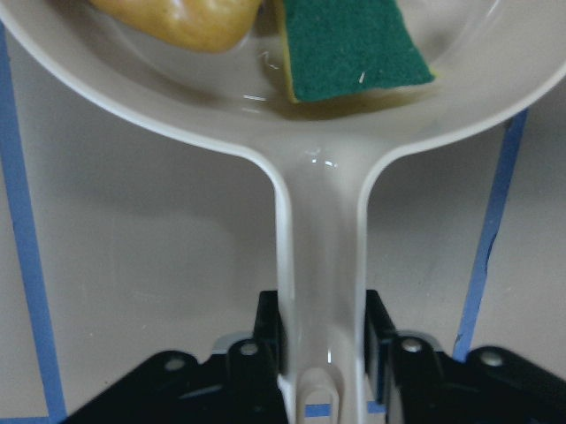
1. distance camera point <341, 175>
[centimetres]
Somewhere near 14.3 cm.
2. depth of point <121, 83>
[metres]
Point <121, 83> sits about 0.150 m away.
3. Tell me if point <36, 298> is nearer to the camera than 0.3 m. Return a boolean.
True
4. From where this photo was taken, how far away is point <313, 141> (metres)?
The camera is 0.149 m from point <313, 141>.
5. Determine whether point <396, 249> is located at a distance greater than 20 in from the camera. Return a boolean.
False
